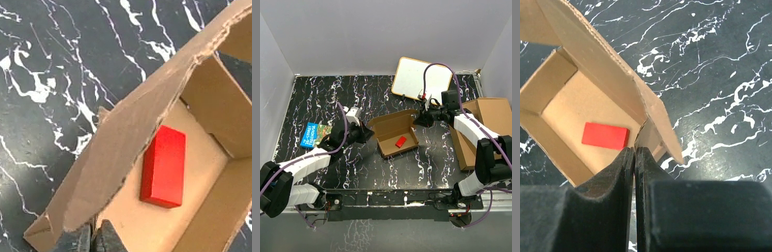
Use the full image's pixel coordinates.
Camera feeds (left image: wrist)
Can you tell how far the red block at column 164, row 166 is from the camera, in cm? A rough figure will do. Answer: 29 cm.
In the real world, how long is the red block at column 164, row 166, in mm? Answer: 60 mm.
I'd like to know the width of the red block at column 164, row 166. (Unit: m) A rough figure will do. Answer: 0.03 m.
